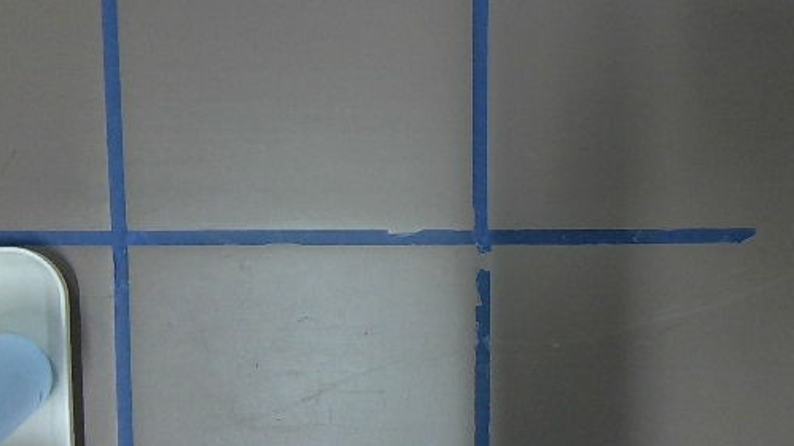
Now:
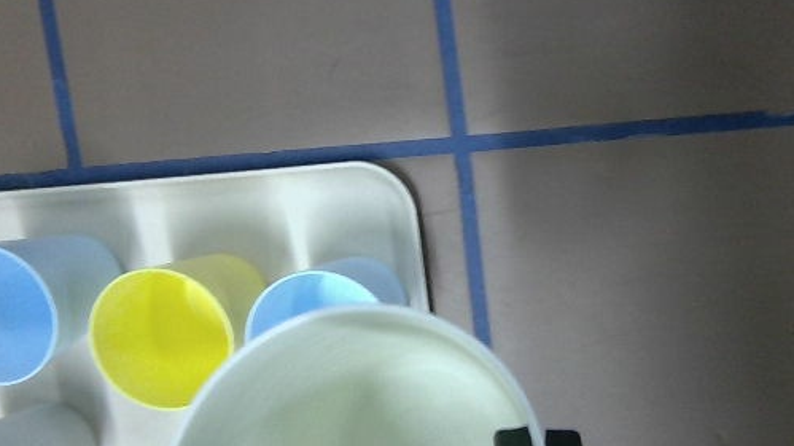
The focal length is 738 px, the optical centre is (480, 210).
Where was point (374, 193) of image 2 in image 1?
[30, 276]
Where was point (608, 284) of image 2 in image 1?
[244, 372]
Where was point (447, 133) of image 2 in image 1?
[108, 227]
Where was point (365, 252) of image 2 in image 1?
[21, 329]
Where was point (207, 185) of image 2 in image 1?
out of view
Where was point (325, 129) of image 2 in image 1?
out of view
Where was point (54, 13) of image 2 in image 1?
out of view
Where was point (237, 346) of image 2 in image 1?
out of view
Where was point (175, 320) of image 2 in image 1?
out of view
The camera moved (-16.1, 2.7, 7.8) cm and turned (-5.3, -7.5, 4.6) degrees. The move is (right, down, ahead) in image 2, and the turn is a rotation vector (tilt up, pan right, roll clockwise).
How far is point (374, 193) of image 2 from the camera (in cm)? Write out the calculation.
Same point in image 1: (30, 276)
Lens distortion: small
With the camera's turn undone = (30, 276) rotated by (5.3, 7.5, -4.6) degrees = (159, 235)
Shift in x = 159 - 374 = -215 px
Pixels from centre = 159 - 480 = -321 px
Depth = (focal length × move right - pixels from centre × move ahead) / shift = (738 × (-16.1) - (-321) × 7.8) / (-215) = (-11881.8 - (-2503.8)) / (-215) = -9378 / (-215) = 43.6 cm
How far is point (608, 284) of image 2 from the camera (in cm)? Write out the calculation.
Same point in image 1: (244, 372)
Lens distortion: small
With the camera's turn undone = (244, 372) rotated by (5.3, 7.5, -4.6) degrees = (360, 311)
Shift in x = 360 - 608 = -248 px
Pixels from centre = 360 - 480 = -120 px
Depth = (focal length × move right - pixels from centre × move ahead) / shift = (738 × (-16.1) - (-120) × 7.8) / (-248) = (-11881.8 - (-936)) / (-248) = -10945.8 / (-248) = 44.1 cm
